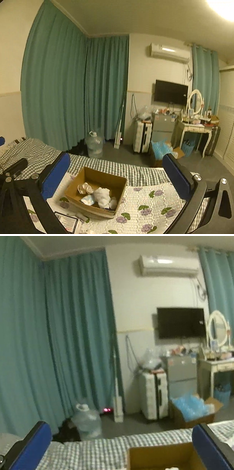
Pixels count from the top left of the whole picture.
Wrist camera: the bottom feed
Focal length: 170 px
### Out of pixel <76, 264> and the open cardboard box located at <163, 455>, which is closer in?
The open cardboard box located at <163, 455>

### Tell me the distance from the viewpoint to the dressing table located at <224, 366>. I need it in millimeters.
1868 millimeters

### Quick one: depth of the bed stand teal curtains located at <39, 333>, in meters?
1.885 meters

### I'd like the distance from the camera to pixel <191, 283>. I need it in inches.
87.1 inches

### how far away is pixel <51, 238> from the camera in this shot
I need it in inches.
67.2 inches

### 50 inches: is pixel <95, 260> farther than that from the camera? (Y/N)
Y

